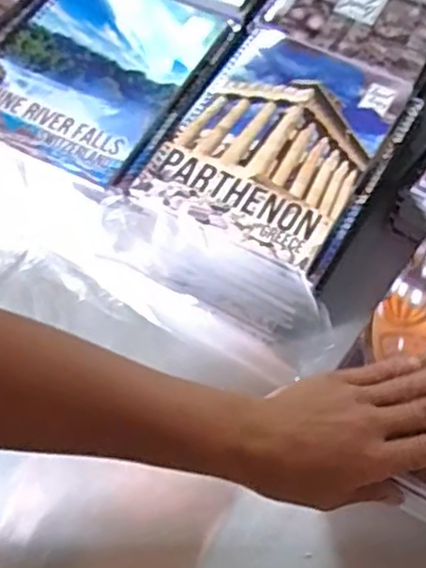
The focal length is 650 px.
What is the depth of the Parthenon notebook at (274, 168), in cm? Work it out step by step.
Endpoints: (127, 190), (420, 103)
Real size ≈ 23.9 cm
Size in pixels = √((420 − 127)² + (190 − 103)²) = 306 px
Depth = focal length × real size ÷ size in pixels = 650 × 23.9 ÷ 306 = 50.8 cm
